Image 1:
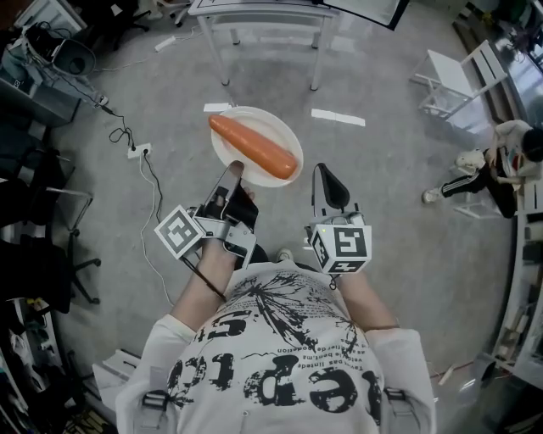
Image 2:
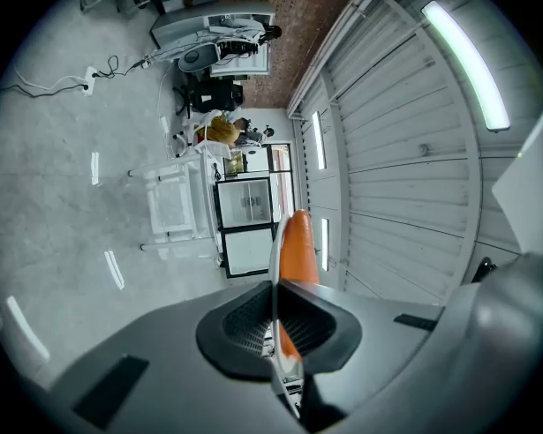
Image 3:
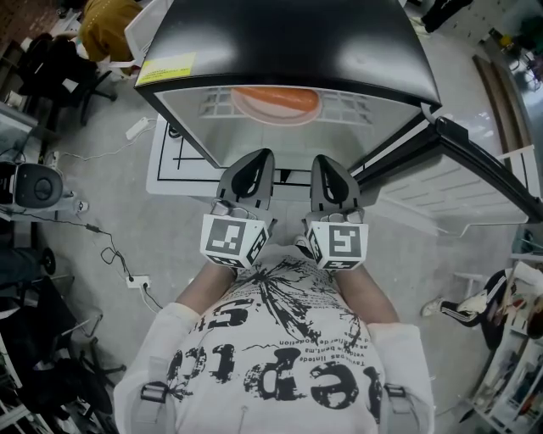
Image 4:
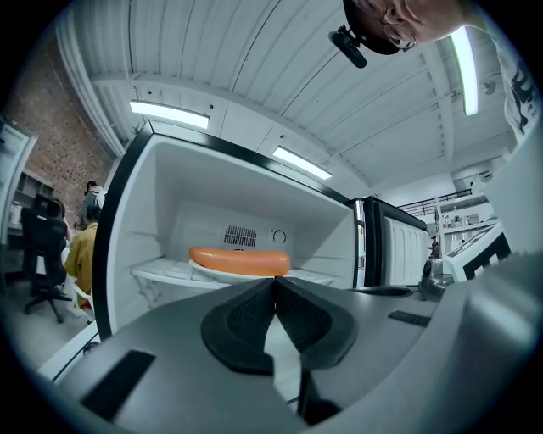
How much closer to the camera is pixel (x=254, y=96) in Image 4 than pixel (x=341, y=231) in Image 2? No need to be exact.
1.1 m.
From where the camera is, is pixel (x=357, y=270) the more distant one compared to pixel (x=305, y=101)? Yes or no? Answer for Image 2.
No.
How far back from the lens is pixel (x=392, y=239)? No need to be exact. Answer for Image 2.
1.5 m.
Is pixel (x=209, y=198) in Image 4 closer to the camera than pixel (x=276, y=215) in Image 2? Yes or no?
Yes.
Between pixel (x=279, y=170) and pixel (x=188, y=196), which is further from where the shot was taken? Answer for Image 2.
Pixel (x=279, y=170).
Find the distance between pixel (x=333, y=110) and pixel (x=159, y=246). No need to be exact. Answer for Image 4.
2.1 m.
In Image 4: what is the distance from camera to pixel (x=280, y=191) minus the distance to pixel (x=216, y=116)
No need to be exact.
-1.3 m.
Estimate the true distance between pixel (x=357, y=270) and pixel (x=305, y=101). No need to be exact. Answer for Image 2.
4.4 m.
